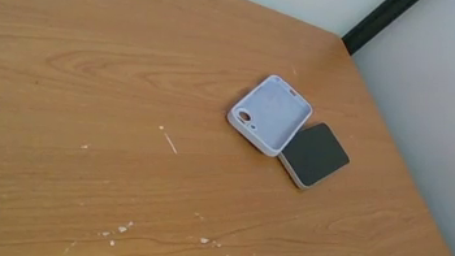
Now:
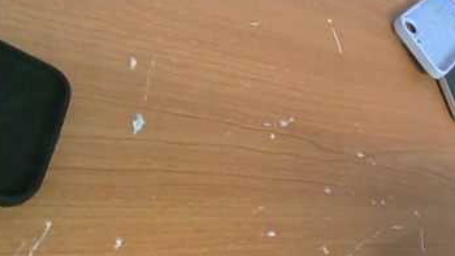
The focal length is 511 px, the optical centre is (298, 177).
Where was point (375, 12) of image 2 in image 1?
[207, 110]
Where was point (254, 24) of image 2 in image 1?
[84, 147]
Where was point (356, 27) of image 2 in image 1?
[190, 127]
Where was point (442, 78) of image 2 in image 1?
[280, 155]
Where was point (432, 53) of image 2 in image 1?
[266, 135]
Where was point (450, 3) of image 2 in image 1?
[282, 86]
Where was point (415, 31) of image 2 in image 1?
[249, 119]
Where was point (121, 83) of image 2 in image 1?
out of view
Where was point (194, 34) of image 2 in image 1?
[23, 169]
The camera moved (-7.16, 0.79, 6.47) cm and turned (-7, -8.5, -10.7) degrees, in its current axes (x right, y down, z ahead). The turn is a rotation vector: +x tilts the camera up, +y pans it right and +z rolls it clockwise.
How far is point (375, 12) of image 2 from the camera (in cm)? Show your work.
Match in image 1: (207, 110)
Lens distortion: small
Without the rotation = (207, 110) rotated by (7, 8.5, 10.7) degrees = (302, 38)
Disparity in x = 302 - 375 = -73 px
Pixels from centre = 302 - 298 = 4 px
Depth = (focal length · move right - pixels from centre · move ahead) / disparity = (511 · (-7.16) - 4 · 6.47) / (-73) = (-3658.76 - 25.88) / (-73) = -3684.64 / (-73) = 50.5 cm
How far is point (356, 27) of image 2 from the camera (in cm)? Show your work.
Match in image 1: (190, 127)
Lens distortion: small
Without the rotation = (190, 127) rotated by (7, 8.5, 10.7) degrees = (282, 52)
Disparity in x = 282 - 356 = -74 px
Pixels from centre = 282 - 298 = -16 px
Depth = (focal length · move right - pixels from centre · move ahead) / disparity = (511 · (-7.16) - (-16) · 6.47) / (-74) = (-3658.76 - (-103.52)) / (-74) = -3555.24 / (-74) = 48.0 cm
